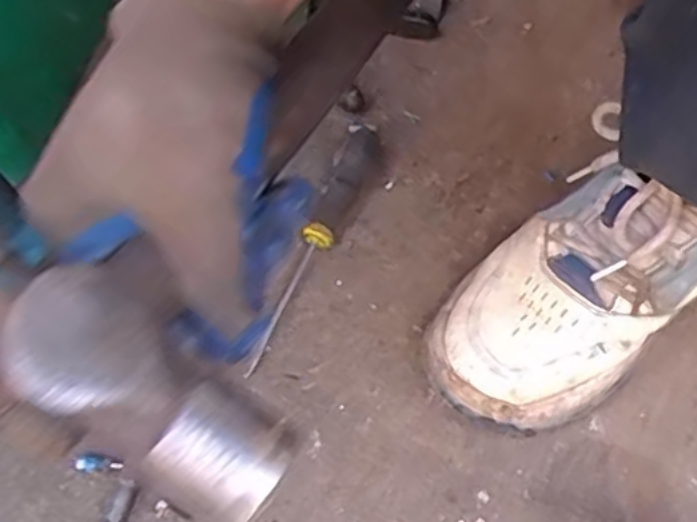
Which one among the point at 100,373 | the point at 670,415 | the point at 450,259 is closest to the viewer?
the point at 100,373

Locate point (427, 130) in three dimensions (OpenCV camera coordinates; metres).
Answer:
(0.060, -0.098, 0.578)

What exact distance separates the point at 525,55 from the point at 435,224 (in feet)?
0.640

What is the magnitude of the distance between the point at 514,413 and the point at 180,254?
0.222 meters

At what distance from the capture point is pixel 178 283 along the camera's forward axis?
26.5 centimetres

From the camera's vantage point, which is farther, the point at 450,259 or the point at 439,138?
the point at 439,138

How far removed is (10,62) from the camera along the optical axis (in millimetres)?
543

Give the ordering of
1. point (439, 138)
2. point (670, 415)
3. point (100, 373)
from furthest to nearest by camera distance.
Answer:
point (439, 138) > point (670, 415) > point (100, 373)

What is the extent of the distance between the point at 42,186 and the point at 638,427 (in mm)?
337

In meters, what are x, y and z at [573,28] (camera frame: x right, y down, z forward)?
(0.188, -0.194, 0.638)

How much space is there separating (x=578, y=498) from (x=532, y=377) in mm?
74

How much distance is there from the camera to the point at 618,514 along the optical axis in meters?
0.404

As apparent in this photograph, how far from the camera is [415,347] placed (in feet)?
1.544

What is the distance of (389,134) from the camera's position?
56.9 centimetres

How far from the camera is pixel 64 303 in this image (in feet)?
0.795

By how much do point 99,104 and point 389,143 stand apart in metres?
0.321

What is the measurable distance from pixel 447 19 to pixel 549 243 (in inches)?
11.06

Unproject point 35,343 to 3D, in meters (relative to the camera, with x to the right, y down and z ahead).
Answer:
(-0.091, 0.024, 0.234)

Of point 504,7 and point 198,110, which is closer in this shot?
point 198,110

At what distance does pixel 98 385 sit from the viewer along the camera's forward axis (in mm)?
237

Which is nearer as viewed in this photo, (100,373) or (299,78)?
(100,373)

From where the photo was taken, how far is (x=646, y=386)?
445mm

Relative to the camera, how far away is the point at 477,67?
619 millimetres
